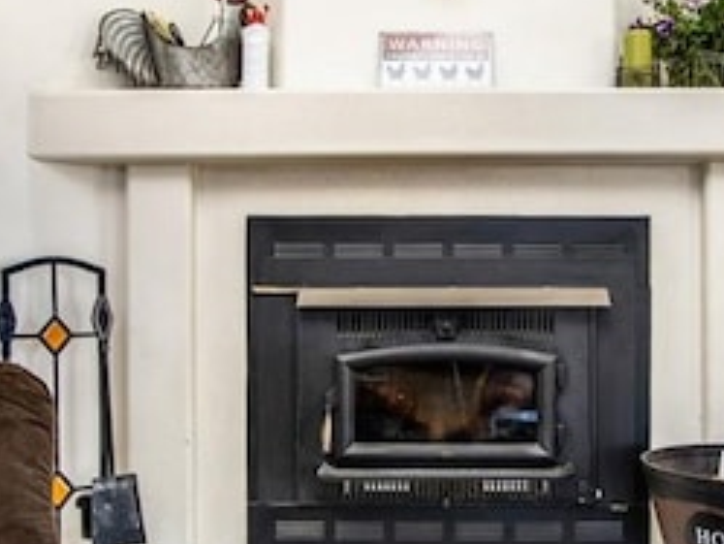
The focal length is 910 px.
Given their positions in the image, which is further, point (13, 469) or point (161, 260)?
point (161, 260)

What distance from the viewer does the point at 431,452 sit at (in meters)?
2.27

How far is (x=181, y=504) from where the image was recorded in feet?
7.65

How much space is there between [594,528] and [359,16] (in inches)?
57.8

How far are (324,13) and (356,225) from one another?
554 millimetres

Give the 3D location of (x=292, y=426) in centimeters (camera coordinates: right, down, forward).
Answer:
(-18, 41, 239)

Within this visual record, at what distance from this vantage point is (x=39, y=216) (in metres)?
2.36

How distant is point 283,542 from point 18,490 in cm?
131

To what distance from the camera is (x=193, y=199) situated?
95.3 inches

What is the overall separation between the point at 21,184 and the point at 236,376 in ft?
2.32

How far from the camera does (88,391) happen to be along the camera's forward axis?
7.89 feet

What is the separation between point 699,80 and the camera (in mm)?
2270

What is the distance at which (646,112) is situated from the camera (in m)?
2.17

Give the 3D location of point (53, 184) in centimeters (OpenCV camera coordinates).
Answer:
(-76, -21, 237)

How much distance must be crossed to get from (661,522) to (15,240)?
1.68 m

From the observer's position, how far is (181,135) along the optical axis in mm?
2279

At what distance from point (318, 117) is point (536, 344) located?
792mm

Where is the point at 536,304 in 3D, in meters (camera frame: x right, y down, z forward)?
(0.45, 0.08, 2.30)

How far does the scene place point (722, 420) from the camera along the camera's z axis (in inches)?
88.4

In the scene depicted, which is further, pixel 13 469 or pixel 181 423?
pixel 181 423
